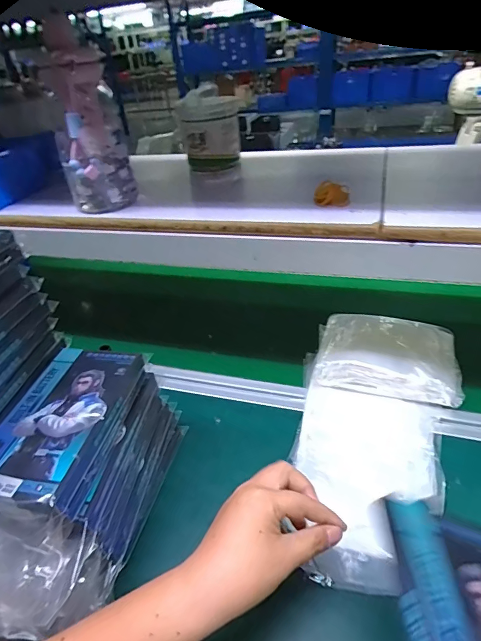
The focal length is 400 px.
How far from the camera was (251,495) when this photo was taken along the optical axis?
11.70 inches

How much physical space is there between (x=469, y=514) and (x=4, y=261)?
49.5cm

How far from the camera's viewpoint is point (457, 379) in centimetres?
47.3

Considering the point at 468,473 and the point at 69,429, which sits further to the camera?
the point at 468,473

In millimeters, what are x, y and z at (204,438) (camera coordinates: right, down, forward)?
(-44, 143, 481)

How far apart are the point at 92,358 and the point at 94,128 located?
9.72 inches

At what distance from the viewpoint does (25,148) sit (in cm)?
54.4

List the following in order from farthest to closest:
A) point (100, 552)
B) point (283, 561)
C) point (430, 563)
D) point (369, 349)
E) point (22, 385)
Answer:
point (369, 349) → point (22, 385) → point (100, 552) → point (283, 561) → point (430, 563)

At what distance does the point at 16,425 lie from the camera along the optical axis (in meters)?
0.345

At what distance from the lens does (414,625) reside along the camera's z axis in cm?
20.8

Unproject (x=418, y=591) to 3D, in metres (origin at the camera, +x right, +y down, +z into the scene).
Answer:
(0.098, 0.150, 0.219)

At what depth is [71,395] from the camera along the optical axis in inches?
14.52

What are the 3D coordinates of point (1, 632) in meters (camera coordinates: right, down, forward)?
(-0.195, 0.254, 0.322)

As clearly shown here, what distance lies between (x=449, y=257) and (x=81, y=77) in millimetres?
696

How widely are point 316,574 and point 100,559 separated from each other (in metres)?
0.183

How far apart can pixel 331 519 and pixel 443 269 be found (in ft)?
2.057

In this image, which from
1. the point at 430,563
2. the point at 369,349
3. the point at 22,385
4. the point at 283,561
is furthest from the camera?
the point at 369,349

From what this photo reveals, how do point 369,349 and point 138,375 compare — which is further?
point 369,349

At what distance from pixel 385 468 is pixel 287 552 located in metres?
0.180

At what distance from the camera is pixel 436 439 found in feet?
1.449

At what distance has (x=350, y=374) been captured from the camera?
0.494m

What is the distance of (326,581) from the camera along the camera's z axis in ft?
1.113

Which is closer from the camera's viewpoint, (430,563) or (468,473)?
(430,563)
